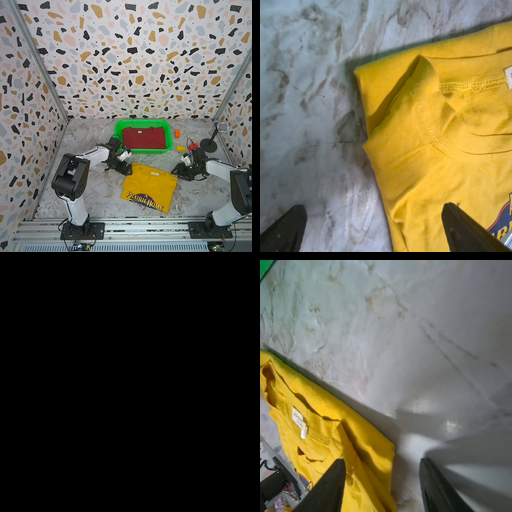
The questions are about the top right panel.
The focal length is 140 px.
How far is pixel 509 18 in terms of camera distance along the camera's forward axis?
0.519ft

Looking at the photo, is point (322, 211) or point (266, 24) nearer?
point (266, 24)

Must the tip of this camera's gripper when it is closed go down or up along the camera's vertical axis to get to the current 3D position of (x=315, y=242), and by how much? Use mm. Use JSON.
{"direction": "down", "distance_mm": 26}

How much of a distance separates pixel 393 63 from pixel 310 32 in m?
0.053

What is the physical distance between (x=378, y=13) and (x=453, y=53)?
0.213ft

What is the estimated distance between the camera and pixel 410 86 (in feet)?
0.323

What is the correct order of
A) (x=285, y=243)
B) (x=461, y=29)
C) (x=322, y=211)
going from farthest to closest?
(x=461, y=29) → (x=322, y=211) → (x=285, y=243)

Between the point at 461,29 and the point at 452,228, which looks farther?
the point at 461,29

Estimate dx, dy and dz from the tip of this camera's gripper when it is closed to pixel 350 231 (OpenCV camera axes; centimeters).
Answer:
(-2.0, 2.5, 1.4)

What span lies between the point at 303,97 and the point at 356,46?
4.6 centimetres

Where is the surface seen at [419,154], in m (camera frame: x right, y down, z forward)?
(0.024, 0.020, 0.109)

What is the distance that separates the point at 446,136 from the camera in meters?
0.123

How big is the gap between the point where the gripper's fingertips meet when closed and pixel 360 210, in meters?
0.022

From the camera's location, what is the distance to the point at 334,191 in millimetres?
97

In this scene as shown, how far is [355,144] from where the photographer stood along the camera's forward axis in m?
0.101

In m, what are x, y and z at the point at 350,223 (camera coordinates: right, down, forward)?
(-0.028, 0.072, 0.107)

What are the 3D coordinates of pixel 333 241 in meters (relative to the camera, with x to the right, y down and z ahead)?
(-0.040, 0.083, 0.103)

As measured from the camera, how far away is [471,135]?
0.140m

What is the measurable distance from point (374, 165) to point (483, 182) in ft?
0.447

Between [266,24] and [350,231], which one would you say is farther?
[350,231]

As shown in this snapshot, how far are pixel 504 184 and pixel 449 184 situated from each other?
9.4 cm

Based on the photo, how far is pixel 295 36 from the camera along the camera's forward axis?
0.076 meters

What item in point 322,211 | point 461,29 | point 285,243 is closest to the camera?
point 285,243

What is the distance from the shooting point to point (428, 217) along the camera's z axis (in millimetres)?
131

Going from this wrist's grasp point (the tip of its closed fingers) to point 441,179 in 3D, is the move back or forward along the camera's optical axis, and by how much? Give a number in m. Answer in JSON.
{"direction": "forward", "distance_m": 0.039}

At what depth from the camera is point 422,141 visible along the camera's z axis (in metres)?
0.108

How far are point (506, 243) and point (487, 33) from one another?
0.291 m
